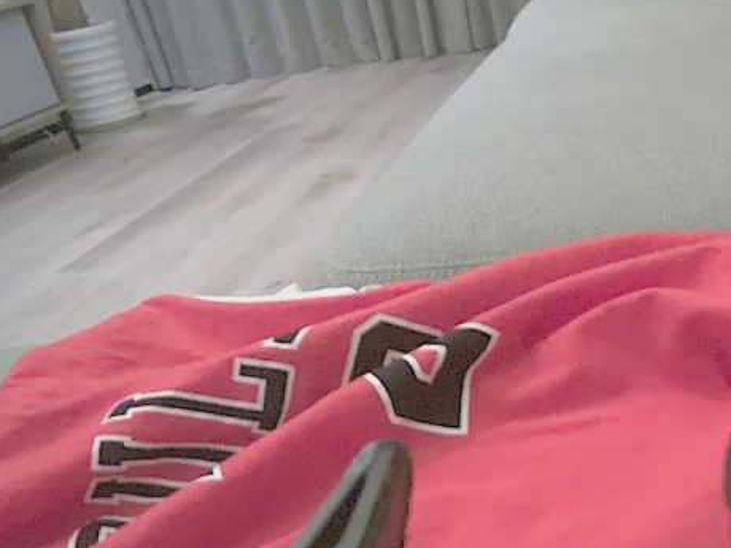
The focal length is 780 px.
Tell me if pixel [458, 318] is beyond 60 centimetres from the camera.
No.

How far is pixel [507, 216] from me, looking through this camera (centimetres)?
58.4

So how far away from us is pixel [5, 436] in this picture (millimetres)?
296

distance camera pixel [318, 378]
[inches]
12.0

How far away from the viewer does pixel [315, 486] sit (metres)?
0.251

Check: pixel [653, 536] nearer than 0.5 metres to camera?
Yes.

